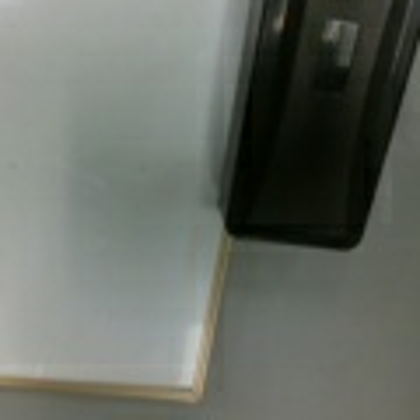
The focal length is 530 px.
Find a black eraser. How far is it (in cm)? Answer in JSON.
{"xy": [306, 131], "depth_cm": 16.7}
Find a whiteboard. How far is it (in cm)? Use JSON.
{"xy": [106, 176], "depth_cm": 19.8}
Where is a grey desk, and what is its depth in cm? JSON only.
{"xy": [334, 334], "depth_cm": 24.7}
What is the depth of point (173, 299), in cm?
22.1
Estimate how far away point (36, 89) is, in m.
0.185
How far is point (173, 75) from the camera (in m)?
0.185
